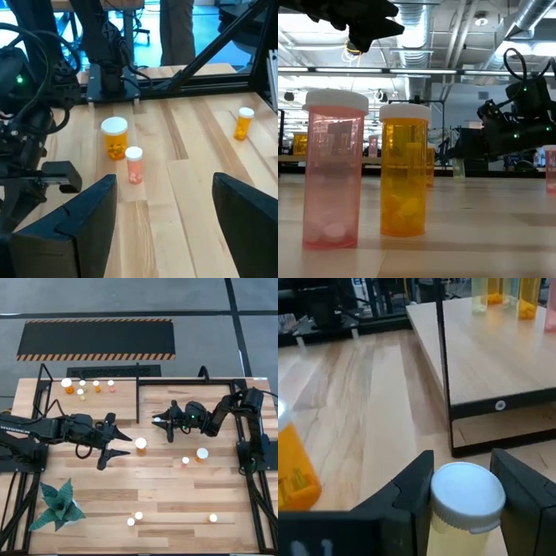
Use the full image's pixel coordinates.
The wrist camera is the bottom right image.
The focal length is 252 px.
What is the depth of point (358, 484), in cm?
17.7
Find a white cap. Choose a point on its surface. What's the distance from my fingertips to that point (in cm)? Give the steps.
Where the fingertips would meet: pixel (458, 459), depth ≈ 10.9 cm
White cap: pixel (468, 497), depth ≈ 8.2 cm
Forward = object depth − fingertip depth = 8.2 − 10.9 = -2.7 cm
Right of the fingertips ≈ 0.1 cm
Down from the fingertips ≈ 0.8 cm
Straight-line distance = √(forward² + right² + down²) = √((-2.7)² + 0.1² + 0.8²) = 2.8 cm
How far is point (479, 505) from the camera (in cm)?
7.9
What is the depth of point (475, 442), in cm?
19.9
